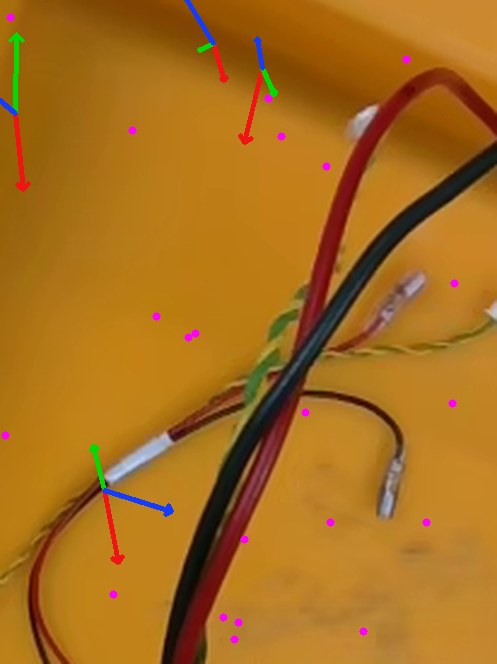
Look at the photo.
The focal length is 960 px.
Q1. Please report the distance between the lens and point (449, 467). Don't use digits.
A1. twenty-eight centimetres

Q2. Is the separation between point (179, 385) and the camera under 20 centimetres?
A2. no

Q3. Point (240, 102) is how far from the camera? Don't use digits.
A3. twenty-six centimetres

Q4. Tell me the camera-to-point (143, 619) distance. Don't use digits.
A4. twenty-nine centimetres

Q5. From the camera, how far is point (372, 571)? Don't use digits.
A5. twenty-eight centimetres

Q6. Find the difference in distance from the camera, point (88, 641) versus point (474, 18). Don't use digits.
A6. nine centimetres

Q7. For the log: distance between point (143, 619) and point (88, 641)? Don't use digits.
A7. two centimetres

